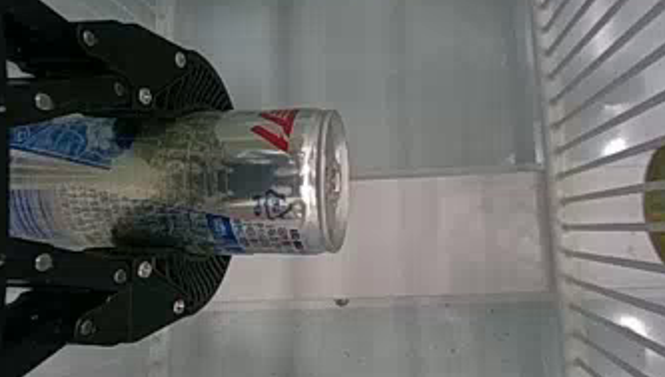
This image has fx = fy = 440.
What's the depth of the silver can at (276, 182) in this frame? No need to be exact. Answer 'NOT_FOUND' if you can't see it. 14 cm
Please tell me the depth of pixel (228, 228) as seen from the camera. No need to be exact. 14 cm
Estimate how far from the lens pixel (92, 334) is. No need to be exact. 12 cm
